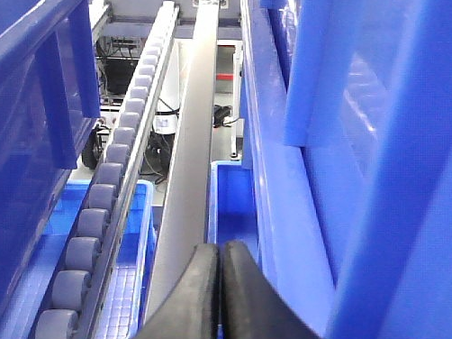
Prompt: find the forward offset of the metal rail at (x=193, y=142) from the fingertips along the approach axis
Answer in mm.
Response: 379

Prompt: For alignment with the metal rail at (x=193, y=142), is a left correction of the hand required? True or false?
Response: True

